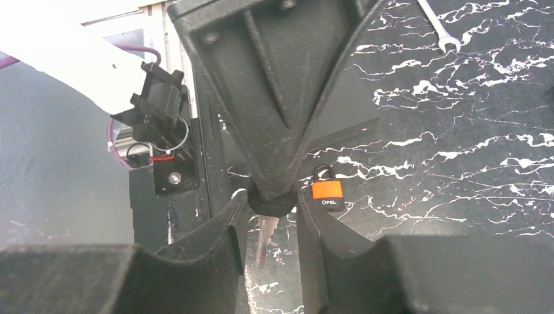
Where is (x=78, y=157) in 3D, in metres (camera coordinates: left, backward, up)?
(0.343, -0.482, 0.004)

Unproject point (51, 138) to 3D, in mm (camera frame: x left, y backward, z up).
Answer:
(403, -499, 38)

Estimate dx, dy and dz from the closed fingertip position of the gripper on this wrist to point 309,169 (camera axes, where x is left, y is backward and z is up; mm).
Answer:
(-53, -296, 5)

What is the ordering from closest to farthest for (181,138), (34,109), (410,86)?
(181,138)
(410,86)
(34,109)

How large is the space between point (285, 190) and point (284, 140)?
0.026m

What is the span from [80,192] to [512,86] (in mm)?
741

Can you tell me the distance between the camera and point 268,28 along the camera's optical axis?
105 millimetres

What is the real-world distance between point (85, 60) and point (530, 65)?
0.666 m

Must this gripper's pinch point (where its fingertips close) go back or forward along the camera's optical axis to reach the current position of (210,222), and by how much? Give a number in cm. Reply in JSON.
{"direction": "back", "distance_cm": 5.2}

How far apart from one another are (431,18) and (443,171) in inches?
11.99

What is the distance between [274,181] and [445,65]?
1.651ft

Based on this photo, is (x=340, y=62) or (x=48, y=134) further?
(x=48, y=134)

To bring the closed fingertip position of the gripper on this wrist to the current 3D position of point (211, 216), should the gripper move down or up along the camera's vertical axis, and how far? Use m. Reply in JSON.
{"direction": "down", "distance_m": 0.068}

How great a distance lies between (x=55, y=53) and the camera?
273 mm

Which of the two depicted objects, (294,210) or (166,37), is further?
(166,37)

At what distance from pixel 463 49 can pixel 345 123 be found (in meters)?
0.277

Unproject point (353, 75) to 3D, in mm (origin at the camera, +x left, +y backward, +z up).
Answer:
(-127, -472, 141)

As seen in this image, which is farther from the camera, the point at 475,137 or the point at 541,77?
the point at 541,77

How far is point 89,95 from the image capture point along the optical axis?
1.043 feet

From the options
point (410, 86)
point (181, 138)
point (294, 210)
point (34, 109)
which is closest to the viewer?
point (294, 210)

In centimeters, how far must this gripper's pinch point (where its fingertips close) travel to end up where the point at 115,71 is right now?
27.2

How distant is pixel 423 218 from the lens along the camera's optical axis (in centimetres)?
40.8

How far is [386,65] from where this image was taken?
503 millimetres

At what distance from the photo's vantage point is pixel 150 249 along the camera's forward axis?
0.417m

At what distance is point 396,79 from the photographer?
1.614ft

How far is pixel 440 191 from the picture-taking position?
0.419 m

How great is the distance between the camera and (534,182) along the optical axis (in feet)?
1.360
